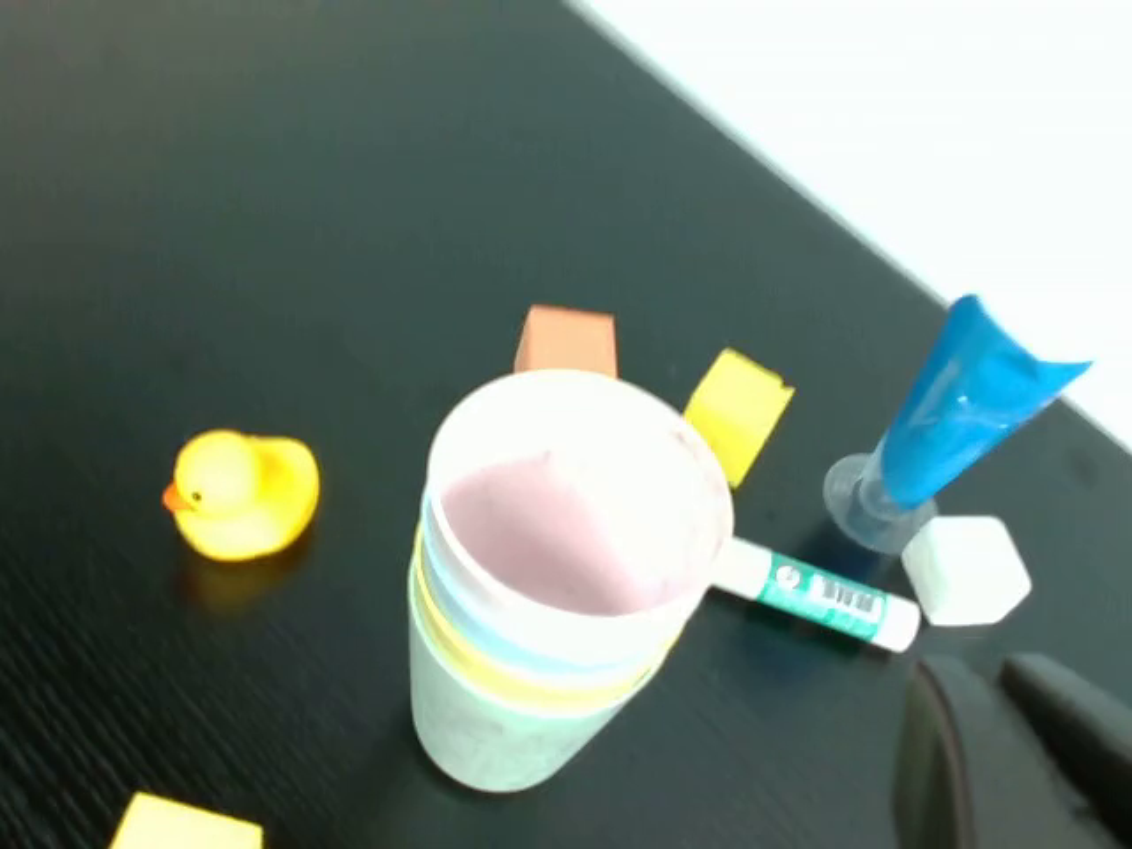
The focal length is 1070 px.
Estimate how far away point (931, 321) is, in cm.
55.2
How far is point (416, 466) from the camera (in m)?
0.421
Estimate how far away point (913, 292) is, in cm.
56.4
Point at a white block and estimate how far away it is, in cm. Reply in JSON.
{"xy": [964, 566], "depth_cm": 42.8}
